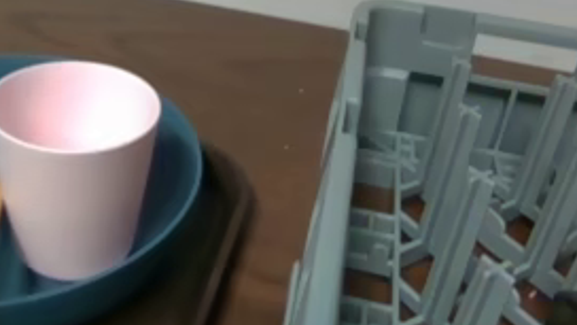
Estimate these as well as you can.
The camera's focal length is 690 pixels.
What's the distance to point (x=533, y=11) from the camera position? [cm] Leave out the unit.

57.3

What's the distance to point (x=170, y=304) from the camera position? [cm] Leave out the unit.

32.0

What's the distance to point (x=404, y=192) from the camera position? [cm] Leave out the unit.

41.1

